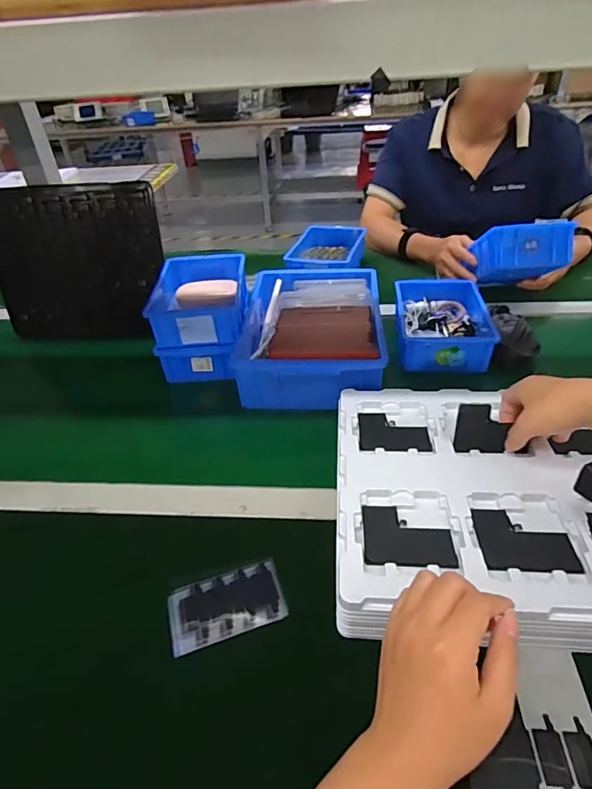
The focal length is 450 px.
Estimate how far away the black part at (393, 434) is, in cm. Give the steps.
Edges: (358, 432), (429, 433)
Real size ≈ 8.1 cm
Apparent size = √((429 − 358)² + (433 − 432)²) = 71 px
Depth = focal length × real size ÷ apparent size = 450 × 8.1 ÷ 71 = 51.3 cm
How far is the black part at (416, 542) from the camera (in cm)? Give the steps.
Edges: (363, 535), (452, 539)
Real size ≈ 8.1 cm
Apparent size = √((452 − 363)² + (539 − 535)²) = 89 px
Depth = focal length × real size ÷ apparent size = 450 × 8.1 ÷ 89 = 41.0 cm
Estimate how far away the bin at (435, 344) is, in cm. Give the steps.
Edges: (397, 331), (497, 331)
Real size ≈ 16.2 cm
Apparent size = 497 − 397 = 100 px
Depth = focal length × real size ÷ apparent size = 450 × 16.2 ÷ 100 = 72.9 cm
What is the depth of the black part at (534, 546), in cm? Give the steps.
Edges: (472, 510), (584, 572)
Real size ≈ 11.3 cm
Apparent size = √((584 − 472)² + (572 − 510)²) = 128 px
Depth = focal length × real size ÷ apparent size = 450 × 11.3 ÷ 128 = 39.7 cm
